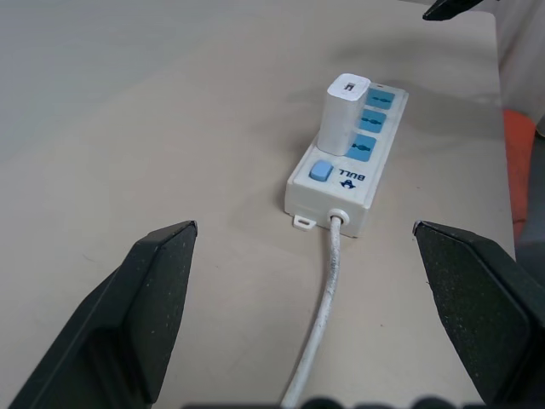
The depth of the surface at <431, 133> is 31.7 cm.
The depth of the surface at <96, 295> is 6.4 cm.
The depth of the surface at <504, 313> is 6.4 cm.
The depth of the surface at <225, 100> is 34.3 cm.
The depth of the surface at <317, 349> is 17.3 cm.
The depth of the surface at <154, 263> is 7.0 cm.
